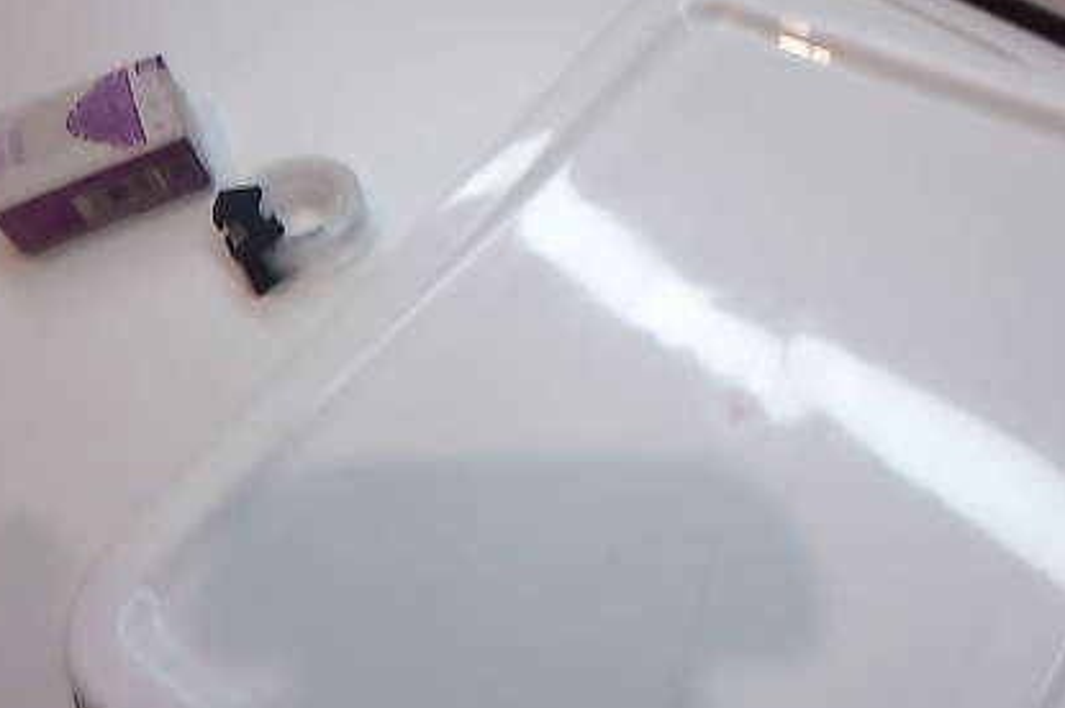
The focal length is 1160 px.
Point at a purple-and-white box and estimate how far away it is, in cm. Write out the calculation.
Pixel: (98, 150)
Opposite edges: (61, 92), (109, 219)
Apparent size = sqrt((109 - 61)^2 + (219 - 92)^2) = 136 px
Actual size: about 5.3 cm
Depth = focal length * actual size / apparent size = 1160 * 5.3 / 136 = 45.2 cm
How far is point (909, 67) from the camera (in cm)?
20.3
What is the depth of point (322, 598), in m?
0.16
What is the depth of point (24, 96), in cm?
49.4
